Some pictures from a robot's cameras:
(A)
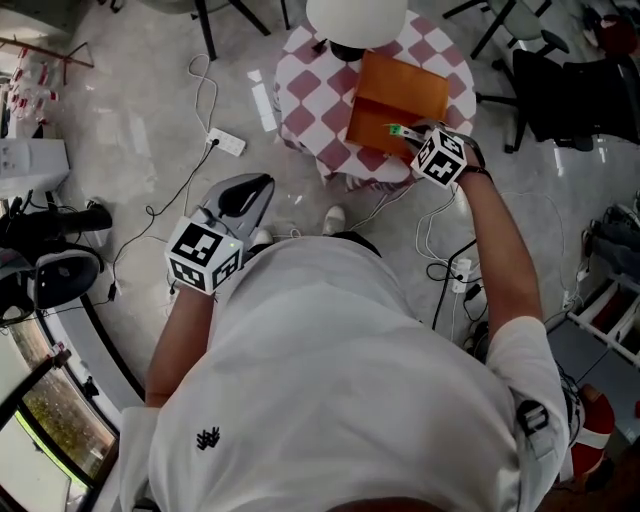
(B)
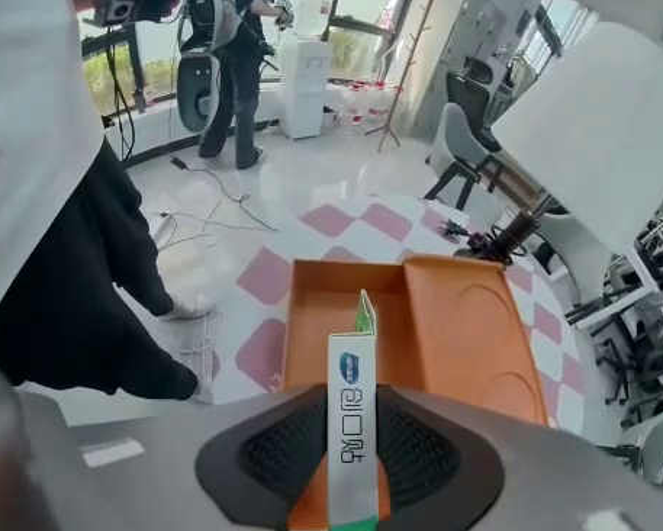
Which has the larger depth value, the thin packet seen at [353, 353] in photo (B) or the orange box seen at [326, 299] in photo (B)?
The orange box.
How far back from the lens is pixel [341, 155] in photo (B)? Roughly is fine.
188 cm.
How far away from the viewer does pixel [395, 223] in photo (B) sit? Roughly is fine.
37 cm.
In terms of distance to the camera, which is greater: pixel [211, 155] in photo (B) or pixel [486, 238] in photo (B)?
Pixel [211, 155] in photo (B).
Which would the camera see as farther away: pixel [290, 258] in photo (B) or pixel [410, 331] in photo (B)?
Pixel [290, 258] in photo (B).
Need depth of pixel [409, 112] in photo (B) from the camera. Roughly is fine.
224 cm.
